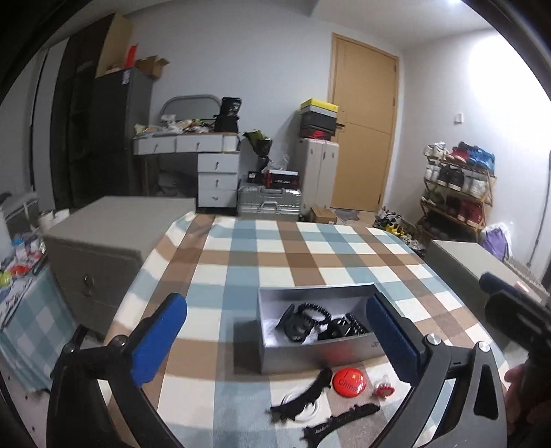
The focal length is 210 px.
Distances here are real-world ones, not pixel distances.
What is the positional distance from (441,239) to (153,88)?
3.054m

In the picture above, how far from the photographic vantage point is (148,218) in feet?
1.598

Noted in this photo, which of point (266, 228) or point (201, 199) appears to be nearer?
point (266, 228)

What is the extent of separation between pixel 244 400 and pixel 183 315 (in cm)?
16.1

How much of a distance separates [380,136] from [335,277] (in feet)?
7.753

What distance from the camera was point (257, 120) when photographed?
6.249 feet

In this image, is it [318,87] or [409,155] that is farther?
[409,155]

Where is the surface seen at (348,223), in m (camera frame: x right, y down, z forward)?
(0.718, -0.125, 2.016)

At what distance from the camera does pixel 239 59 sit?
5.172ft

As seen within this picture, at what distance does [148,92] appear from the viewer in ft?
4.936

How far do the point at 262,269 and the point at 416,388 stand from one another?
39.3cm

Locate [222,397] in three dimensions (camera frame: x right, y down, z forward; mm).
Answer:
(-59, 179, 179)

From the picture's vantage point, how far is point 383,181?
2.333 meters

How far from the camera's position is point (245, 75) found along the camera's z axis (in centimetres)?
167.0

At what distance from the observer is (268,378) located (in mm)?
212

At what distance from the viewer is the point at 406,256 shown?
53.1 centimetres

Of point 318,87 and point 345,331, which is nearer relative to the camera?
point 345,331

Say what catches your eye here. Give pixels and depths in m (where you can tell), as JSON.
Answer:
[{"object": "shoe rack", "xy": [458, 192]}, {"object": "red badge", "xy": [348, 380], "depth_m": 0.204}, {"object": "grey box", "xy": [311, 353], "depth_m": 0.204}]
